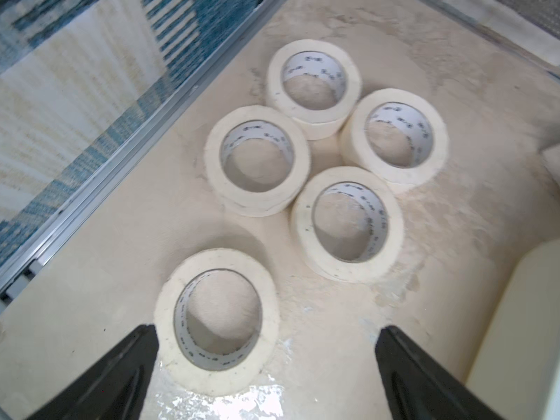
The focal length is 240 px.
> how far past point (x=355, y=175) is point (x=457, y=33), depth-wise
The distance from the camera to point (x=457, y=33) exceeds that to point (x=355, y=175) by 4.3in.
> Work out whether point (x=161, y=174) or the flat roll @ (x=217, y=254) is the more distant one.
In terms of distance to the camera, between point (x=161, y=174) and the flat roll @ (x=217, y=254) the larger belongs to point (x=161, y=174).
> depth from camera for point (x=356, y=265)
Along the camera's viewing axis, point (x=356, y=265) is 9.2in out.
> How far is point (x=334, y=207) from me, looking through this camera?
From the lens, point (x=334, y=207) is about 11.2in away.
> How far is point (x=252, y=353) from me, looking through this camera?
Along the camera's viewing axis, point (x=252, y=353) is 8.2in out.
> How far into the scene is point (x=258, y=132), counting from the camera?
The distance from the camera to point (x=258, y=132) is 11.1in.
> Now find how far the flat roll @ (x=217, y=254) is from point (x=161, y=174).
In the real scene, point (x=161, y=174) and the flat roll @ (x=217, y=254) are separated by 4.8in, point to point.
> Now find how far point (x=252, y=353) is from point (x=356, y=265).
distance from point (x=356, y=265) to point (x=252, y=353) is roughly 4.8in
